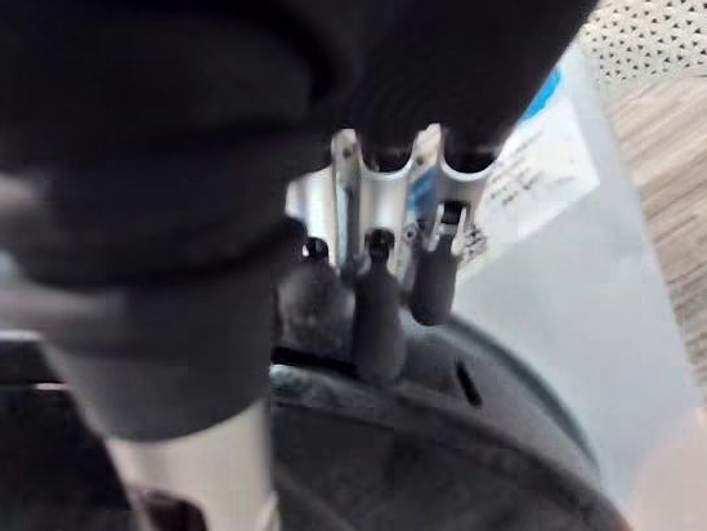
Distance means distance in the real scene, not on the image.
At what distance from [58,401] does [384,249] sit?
0.336ft

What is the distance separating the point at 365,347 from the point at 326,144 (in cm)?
5.9

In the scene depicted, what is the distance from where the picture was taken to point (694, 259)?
639mm

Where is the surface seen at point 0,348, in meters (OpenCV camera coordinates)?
(-0.090, 0.021, 0.095)

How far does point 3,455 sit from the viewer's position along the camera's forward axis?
9.9cm

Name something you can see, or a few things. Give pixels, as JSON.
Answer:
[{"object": "laundry basket", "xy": [688, 12]}]

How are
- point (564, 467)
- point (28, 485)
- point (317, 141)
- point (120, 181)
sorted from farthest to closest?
point (564, 467) → point (28, 485) → point (317, 141) → point (120, 181)

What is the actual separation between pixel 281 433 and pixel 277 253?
0.083m

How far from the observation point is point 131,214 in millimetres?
43

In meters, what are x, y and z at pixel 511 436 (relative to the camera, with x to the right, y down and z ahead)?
(0.054, 0.058, 0.132)

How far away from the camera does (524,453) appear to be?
132mm

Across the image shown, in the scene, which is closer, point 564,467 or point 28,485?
point 28,485

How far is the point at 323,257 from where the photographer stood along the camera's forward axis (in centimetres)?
13.0

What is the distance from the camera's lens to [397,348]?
0.112 m

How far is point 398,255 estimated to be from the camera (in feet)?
0.430

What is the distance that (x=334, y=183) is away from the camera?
119 millimetres

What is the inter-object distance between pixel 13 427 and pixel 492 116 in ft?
0.461
